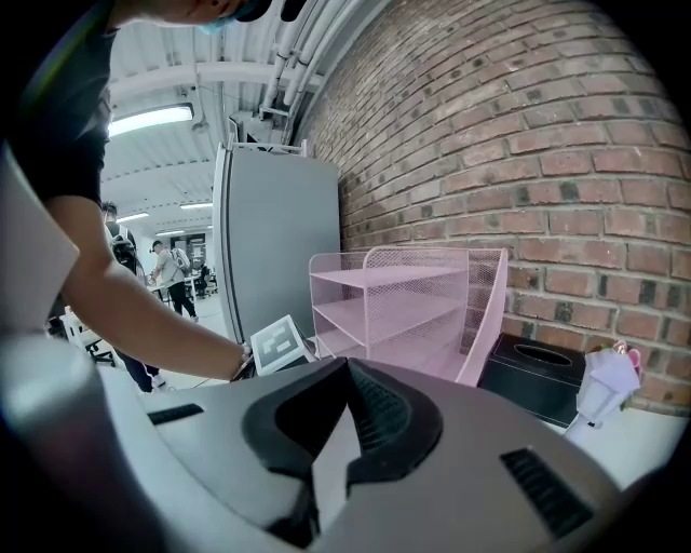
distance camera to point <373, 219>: 657 millimetres
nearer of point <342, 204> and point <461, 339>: Point <461, 339>
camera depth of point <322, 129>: 989 millimetres
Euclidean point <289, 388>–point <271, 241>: 645 millimetres
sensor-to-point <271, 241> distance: 614 millimetres
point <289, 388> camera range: 65 millimetres
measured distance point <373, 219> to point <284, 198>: 382 millimetres
